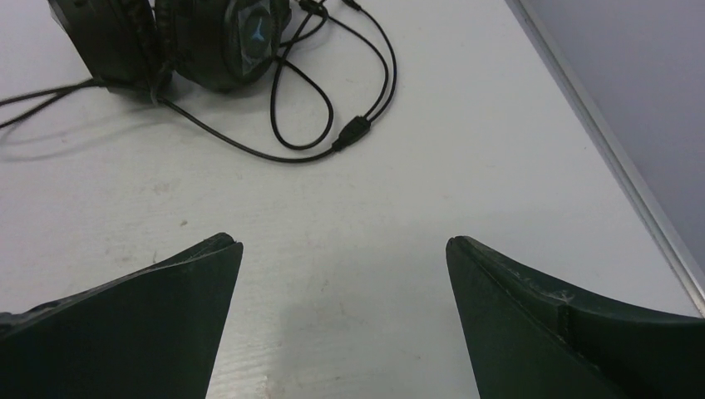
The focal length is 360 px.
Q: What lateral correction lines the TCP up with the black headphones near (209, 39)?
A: left: 90 mm
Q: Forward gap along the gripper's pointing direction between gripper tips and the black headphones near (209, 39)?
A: around 153 mm
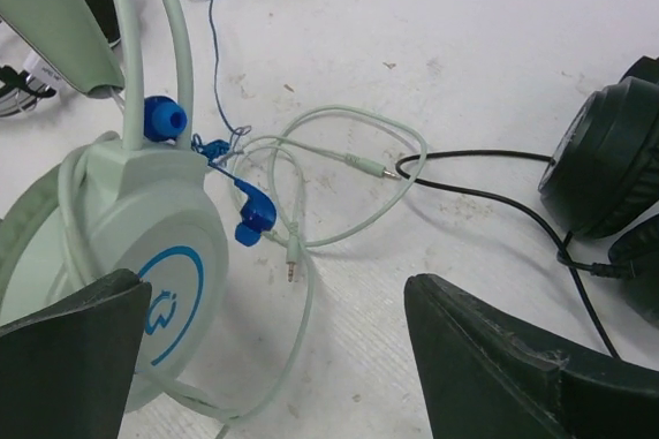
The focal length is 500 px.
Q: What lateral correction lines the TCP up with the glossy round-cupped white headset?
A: left: 51 mm
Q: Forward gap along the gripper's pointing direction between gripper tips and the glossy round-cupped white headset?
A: around 24 mm
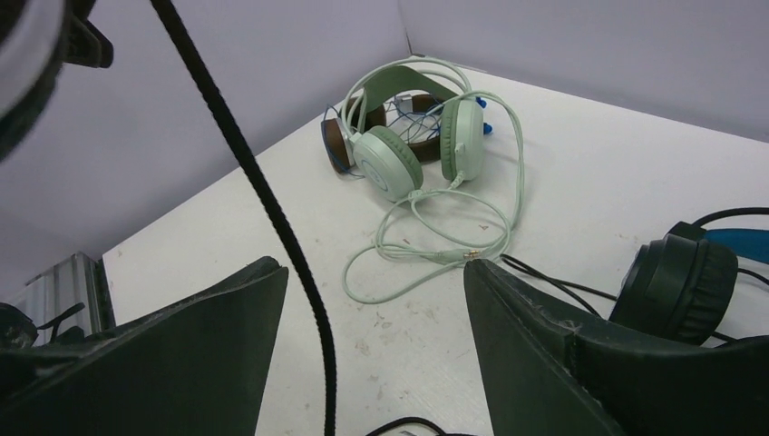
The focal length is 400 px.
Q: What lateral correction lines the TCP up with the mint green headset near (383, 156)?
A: right: 5 mm
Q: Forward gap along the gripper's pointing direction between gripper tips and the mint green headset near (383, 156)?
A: around 272 mm
